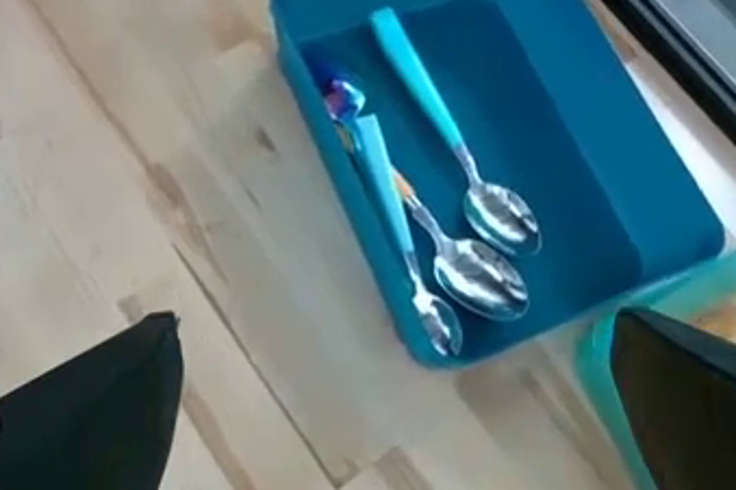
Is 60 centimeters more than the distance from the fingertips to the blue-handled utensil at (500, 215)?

Yes

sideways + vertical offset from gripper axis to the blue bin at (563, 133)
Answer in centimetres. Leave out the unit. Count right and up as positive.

[13.2, -5.1]

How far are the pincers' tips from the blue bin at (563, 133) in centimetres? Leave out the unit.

40.1

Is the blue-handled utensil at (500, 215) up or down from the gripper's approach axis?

down

